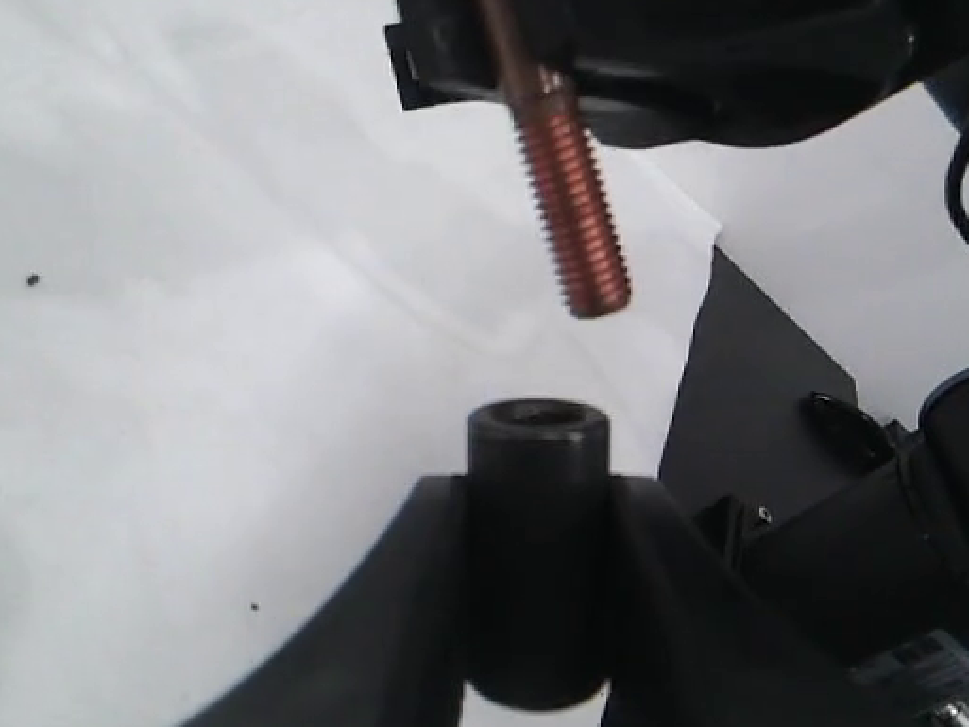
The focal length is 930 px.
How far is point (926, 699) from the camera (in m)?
0.39
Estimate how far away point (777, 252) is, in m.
0.70
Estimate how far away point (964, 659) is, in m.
0.37
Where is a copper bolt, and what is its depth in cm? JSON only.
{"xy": [560, 189], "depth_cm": 13.7}
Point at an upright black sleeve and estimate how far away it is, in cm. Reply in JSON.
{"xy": [535, 512], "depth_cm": 10.4}
